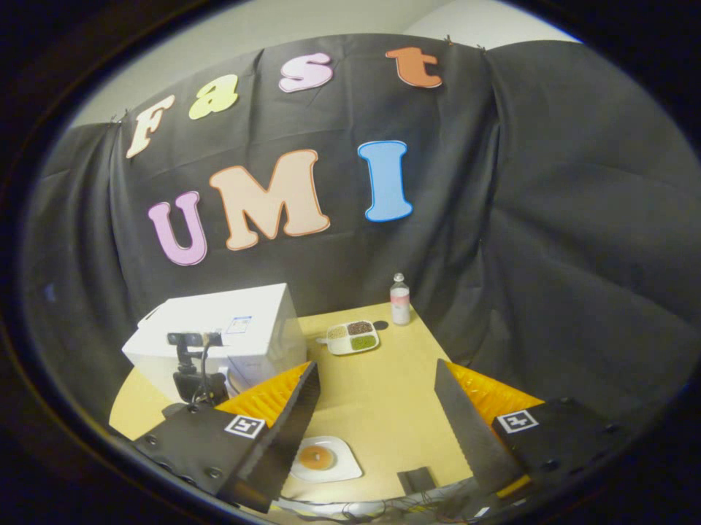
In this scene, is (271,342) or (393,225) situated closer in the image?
(271,342)

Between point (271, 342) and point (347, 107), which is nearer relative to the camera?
point (271, 342)

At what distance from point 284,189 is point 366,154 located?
0.282 metres

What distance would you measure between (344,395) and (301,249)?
1.711ft

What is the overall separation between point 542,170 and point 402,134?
0.459 meters

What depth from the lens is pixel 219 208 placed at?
0.687 m

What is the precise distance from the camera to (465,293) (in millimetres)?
875

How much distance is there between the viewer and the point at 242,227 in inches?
28.16

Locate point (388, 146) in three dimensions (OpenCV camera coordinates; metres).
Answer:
(0.109, -0.417, 0.651)

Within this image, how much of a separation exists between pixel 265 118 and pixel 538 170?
2.881 ft

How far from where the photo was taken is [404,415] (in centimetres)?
39.0

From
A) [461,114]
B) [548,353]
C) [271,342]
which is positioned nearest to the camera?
[271,342]

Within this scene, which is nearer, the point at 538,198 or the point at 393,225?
the point at 538,198

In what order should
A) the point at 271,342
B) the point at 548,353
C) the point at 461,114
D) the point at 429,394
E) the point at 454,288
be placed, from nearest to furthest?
the point at 271,342 < the point at 429,394 < the point at 548,353 < the point at 461,114 < the point at 454,288

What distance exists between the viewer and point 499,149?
604 mm

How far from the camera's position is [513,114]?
1.587ft

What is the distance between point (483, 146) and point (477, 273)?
565 millimetres

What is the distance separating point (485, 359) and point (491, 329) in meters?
0.195

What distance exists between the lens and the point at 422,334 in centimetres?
65.9

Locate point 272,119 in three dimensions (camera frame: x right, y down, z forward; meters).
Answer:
(-0.269, -0.530, 0.598)

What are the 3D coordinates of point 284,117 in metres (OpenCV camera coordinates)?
(-0.229, -0.531, 0.600)

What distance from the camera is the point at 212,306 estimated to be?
51.2cm

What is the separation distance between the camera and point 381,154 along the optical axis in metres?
0.660
